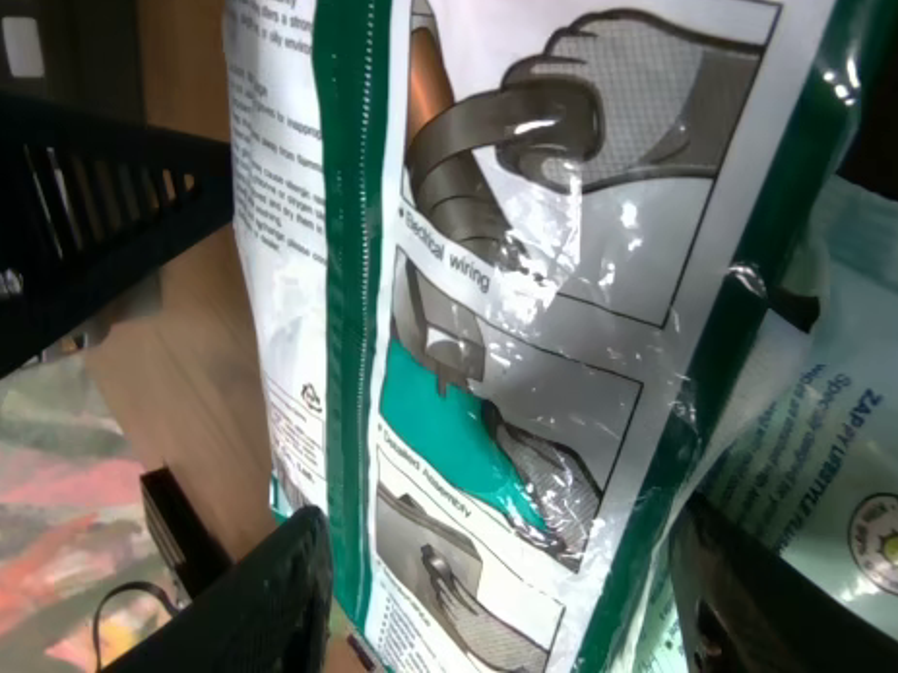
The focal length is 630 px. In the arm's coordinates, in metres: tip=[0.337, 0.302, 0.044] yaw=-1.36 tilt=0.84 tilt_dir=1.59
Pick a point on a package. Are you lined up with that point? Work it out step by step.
Package: pixel (569, 130)
Where the gripper would land, going straight down: (676, 443)
Offset right in the picture ≈ 0.011 m (measured in the arm's xy plane; from this camera angle, the point appears left of the landing spot)
Offset up in the picture ≈ 0.061 m
Picture right, in the arm's axes = (cos(yaw), sin(yaw)) = (cos(-1.36), sin(-1.36)) = (0.209, -0.978)
Picture up, in the arm's axes = (-sin(yaw), cos(yaw)) = (0.978, 0.209)
Move = offset right × picture right + offset up × picture up = 0.011 × (0.209, -0.978) + 0.061 × (0.978, 0.209) = (0.062, 0.002) m
Goal = tip + move = (0.337, 0.302) + (0.062, 0.002) = (0.399, 0.304) m
Distance to move = √(0.062² + 0.002²) = 0.062 m
Lined up (within 0.02 m)? 0.062 ≥ 0.02, so no
